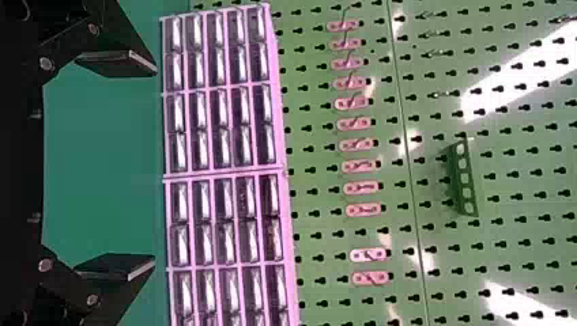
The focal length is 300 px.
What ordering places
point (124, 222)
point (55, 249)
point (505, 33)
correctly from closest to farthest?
point (55, 249) < point (124, 222) < point (505, 33)

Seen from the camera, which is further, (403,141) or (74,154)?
(403,141)

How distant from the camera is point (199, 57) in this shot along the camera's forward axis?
56.4 centimetres

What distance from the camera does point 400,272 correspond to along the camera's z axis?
25.23 inches

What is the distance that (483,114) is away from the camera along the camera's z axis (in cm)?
67.6

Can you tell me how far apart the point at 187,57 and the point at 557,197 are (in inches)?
32.75

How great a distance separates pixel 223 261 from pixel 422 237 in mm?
429

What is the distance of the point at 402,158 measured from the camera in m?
0.668

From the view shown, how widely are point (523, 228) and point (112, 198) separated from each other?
2.600ft

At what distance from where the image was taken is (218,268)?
519 mm

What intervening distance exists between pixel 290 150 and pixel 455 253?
430 mm

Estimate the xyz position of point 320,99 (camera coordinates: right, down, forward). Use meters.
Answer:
(0.072, -0.157, 0.698)

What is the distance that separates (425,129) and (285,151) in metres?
0.325

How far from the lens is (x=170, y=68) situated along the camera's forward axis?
563 mm

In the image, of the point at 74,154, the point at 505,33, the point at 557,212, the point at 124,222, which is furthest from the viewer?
the point at 505,33

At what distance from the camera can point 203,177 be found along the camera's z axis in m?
0.539

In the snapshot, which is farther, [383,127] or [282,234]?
[383,127]

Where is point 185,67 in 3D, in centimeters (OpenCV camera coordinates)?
(-20.0, -19.0, 56.4)

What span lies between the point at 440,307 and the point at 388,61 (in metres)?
0.568

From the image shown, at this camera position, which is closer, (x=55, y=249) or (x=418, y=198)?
(x=55, y=249)

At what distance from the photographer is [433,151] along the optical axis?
664mm

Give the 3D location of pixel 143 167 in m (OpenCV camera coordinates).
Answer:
(-0.247, 0.003, 0.494)

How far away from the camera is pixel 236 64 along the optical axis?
1.856 feet
